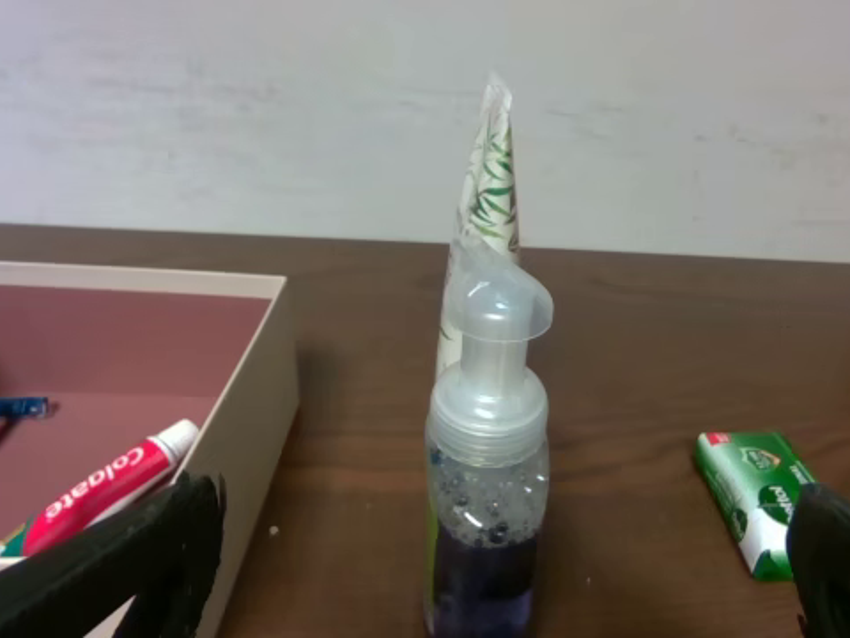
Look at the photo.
### With the green packet as reference, answer right or left: where is the bottle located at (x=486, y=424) in the image?
left

### Camera-relative depth: does the green packet move closer or farther to get to the bottle?
closer

